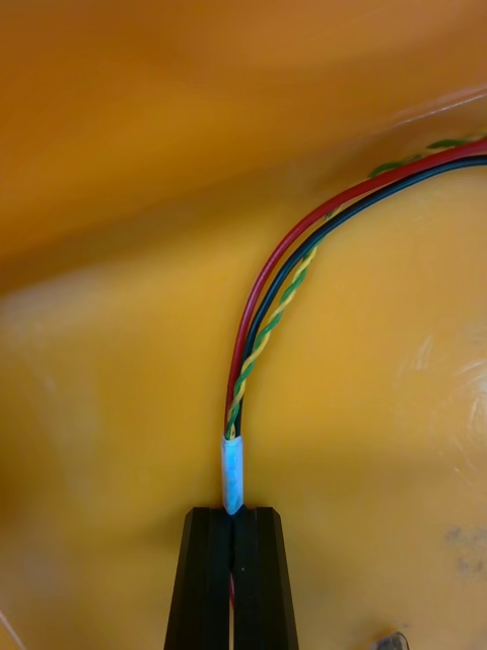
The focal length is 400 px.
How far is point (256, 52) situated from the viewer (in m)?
0.07

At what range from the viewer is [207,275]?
0.08 m

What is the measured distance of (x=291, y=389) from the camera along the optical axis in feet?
0.30

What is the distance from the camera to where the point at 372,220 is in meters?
0.08

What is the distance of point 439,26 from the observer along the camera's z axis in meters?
0.07

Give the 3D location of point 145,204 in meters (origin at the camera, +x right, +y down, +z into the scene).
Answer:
(-0.018, -0.024, 0.079)

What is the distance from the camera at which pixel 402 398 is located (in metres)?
0.09

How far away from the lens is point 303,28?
2.80 inches

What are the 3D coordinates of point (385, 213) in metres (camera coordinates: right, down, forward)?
(0.030, -0.022, 0.079)

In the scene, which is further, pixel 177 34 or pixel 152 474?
pixel 152 474

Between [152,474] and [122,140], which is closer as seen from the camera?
[122,140]

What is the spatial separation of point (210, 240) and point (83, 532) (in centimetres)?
8.1

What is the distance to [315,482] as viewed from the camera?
97mm

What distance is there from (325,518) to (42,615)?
0.08 m

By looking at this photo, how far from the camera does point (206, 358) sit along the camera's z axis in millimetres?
88

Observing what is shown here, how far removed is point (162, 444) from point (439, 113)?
0.09 metres

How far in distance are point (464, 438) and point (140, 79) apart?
103mm

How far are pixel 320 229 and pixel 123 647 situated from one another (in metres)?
0.13

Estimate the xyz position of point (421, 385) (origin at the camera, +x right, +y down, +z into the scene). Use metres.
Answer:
(0.042, 0.014, 0.089)

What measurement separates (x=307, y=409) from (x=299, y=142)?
56 millimetres
